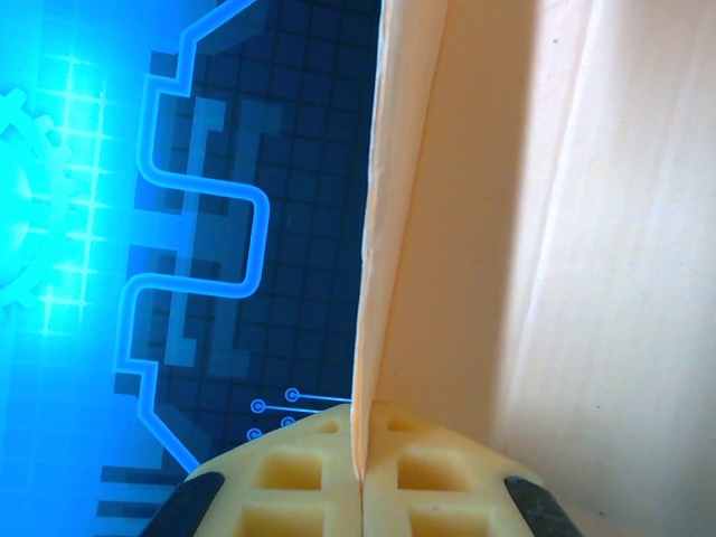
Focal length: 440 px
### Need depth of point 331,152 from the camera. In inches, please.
20.1

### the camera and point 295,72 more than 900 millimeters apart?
no

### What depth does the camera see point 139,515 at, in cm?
52.4

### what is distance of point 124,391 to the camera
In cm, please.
50.7

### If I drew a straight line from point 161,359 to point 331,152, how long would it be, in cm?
31.5

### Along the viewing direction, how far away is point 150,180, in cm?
48.9

